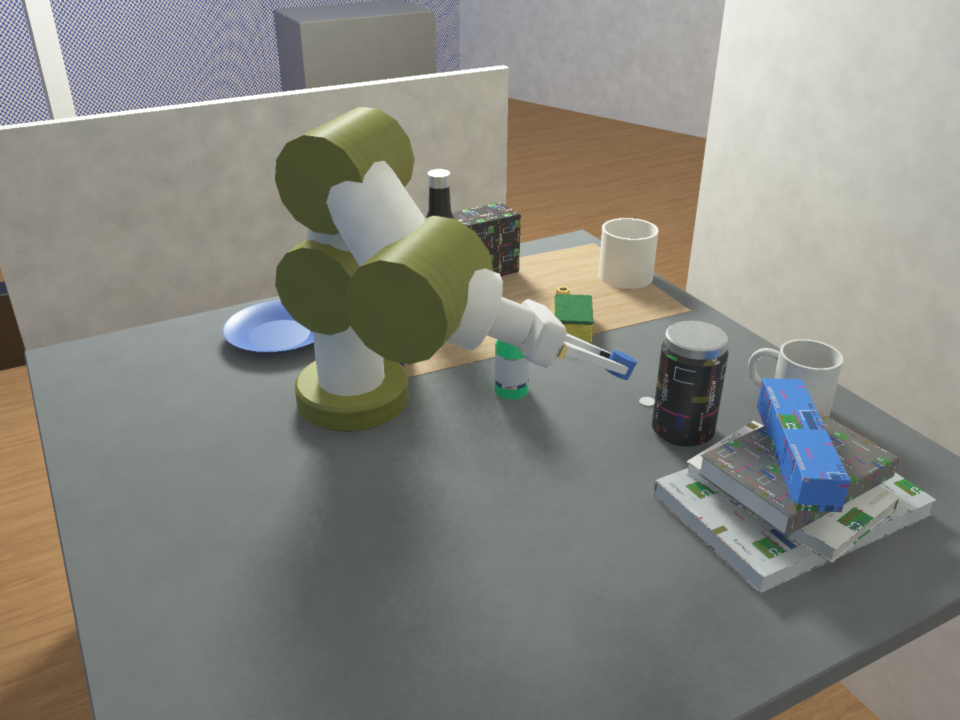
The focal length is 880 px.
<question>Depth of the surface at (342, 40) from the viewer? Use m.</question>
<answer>3.10 m</answer>
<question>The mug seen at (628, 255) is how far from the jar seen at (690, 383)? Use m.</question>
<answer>0.43 m</answer>
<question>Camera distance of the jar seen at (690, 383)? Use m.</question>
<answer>1.01 m</answer>
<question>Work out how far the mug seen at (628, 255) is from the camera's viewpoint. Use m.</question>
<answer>1.40 m</answer>
